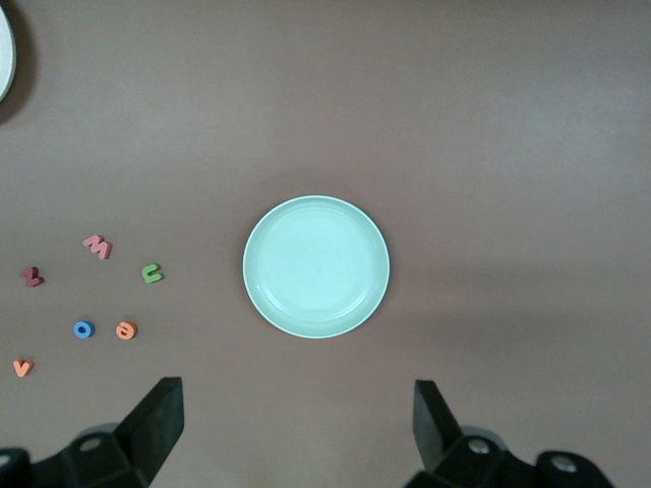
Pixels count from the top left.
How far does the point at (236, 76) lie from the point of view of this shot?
Approx. 51.7 cm.
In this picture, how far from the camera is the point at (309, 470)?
Approx. 61.6 cm.
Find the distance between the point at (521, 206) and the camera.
Approx. 54.5 cm.
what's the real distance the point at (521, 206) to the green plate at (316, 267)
Approx. 29.7 cm.
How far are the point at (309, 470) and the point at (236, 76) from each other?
Approx. 59.3 cm.
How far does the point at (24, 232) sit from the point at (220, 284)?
Approx. 28.6 cm.
